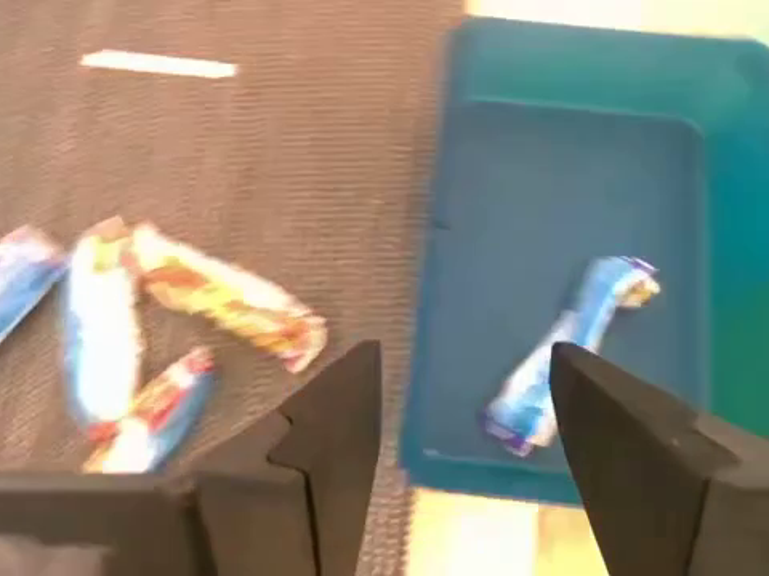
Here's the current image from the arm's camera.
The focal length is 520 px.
> left or right for the bar at column 593, row 306
A. left B. right
B.
